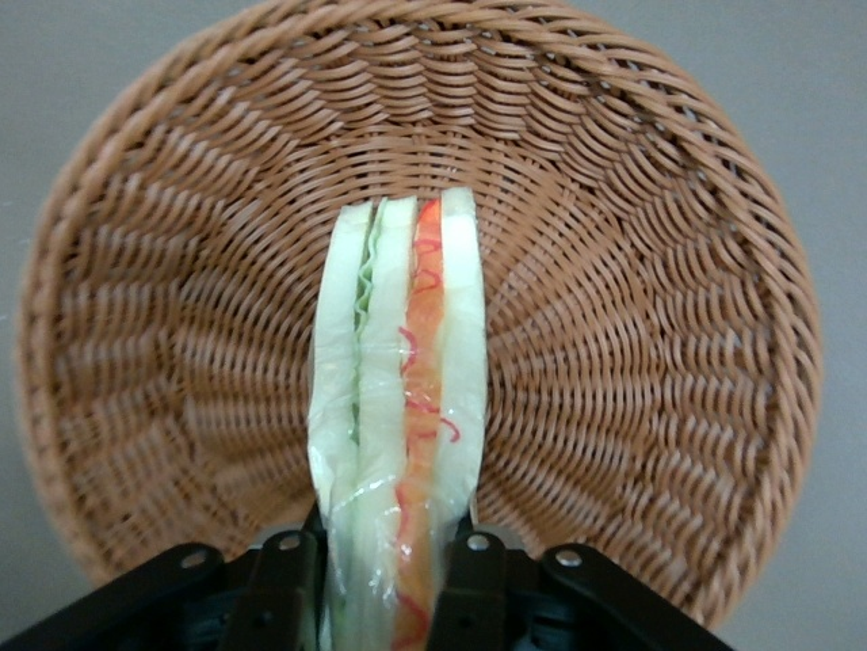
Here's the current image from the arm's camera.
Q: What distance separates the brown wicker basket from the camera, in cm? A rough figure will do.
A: 23
